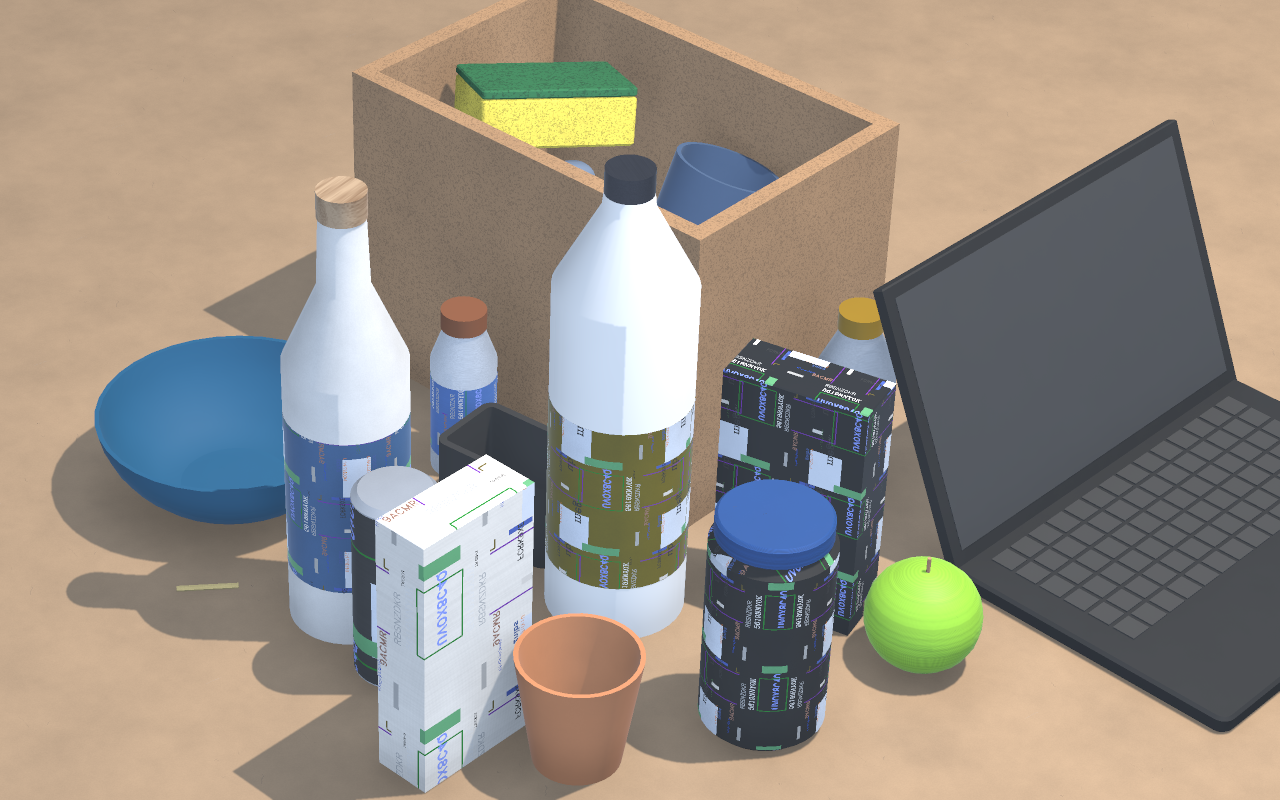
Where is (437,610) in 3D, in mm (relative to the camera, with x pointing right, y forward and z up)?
(-112, 1711, -117)

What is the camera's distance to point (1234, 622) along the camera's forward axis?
1915mm

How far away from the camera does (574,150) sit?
7.216 feet

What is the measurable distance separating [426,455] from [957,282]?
0.376 m

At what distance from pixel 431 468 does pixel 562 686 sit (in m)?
0.272

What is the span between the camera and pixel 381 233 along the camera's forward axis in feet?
6.817

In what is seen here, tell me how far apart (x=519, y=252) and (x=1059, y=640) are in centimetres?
42.4

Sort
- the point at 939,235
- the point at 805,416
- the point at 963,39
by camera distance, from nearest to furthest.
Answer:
1. the point at 805,416
2. the point at 939,235
3. the point at 963,39

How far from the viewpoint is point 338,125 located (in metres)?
2.407

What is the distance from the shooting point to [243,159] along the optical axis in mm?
2359

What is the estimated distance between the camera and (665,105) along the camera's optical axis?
211.7cm

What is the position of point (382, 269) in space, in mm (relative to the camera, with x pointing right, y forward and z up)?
(-175, 2094, 89)

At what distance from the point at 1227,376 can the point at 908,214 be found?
0.308 m

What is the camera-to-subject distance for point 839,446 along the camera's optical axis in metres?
1.836

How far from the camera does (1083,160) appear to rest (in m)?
2.403

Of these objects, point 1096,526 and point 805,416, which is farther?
point 1096,526
